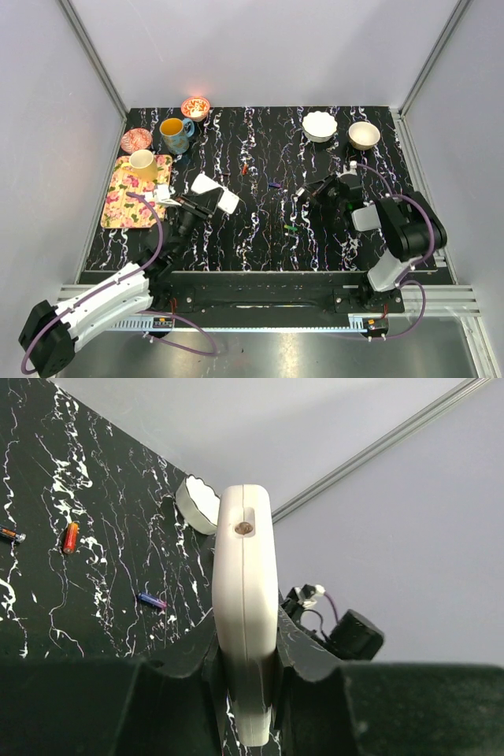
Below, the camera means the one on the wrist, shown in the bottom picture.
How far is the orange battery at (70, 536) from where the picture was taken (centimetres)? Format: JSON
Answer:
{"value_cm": 36.2}
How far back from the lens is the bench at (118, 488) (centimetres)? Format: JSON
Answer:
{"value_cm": 50.3}
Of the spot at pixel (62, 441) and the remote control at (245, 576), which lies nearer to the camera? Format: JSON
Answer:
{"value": "remote control at (245, 576)"}
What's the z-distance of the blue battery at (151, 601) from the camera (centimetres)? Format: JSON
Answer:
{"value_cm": 42.1}
